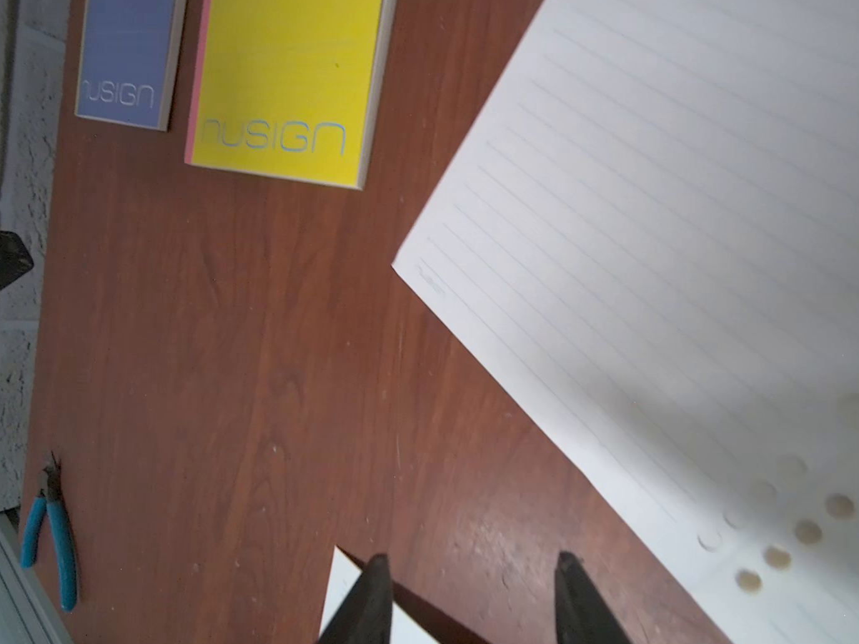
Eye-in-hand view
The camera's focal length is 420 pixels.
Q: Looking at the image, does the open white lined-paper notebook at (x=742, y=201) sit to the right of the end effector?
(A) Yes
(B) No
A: A
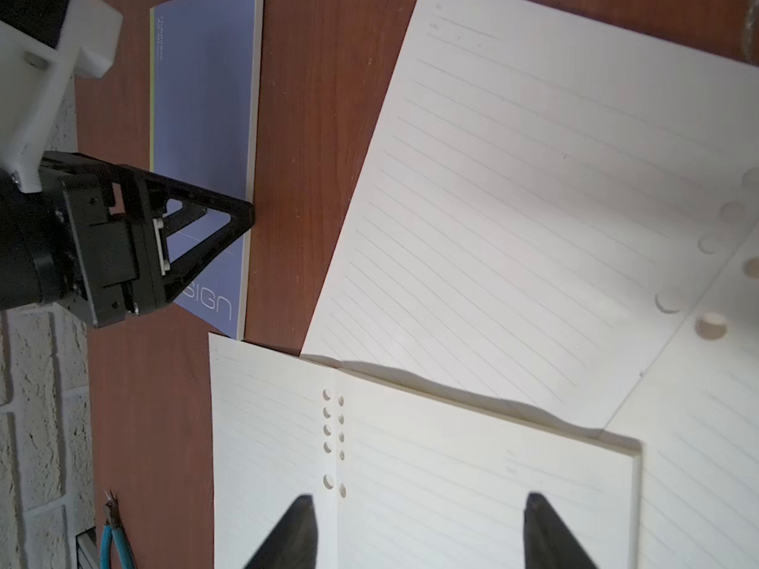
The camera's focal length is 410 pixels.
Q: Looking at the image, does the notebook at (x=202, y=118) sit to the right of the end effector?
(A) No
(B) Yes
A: A
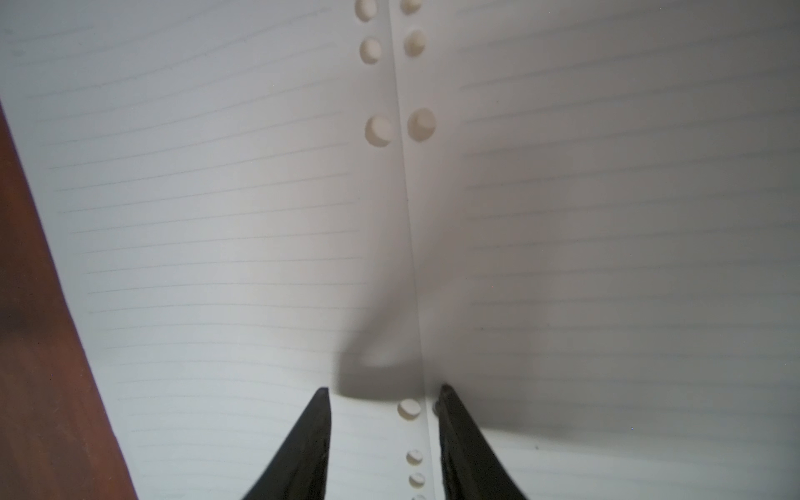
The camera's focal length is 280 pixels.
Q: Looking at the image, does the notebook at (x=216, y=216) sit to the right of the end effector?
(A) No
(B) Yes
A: A
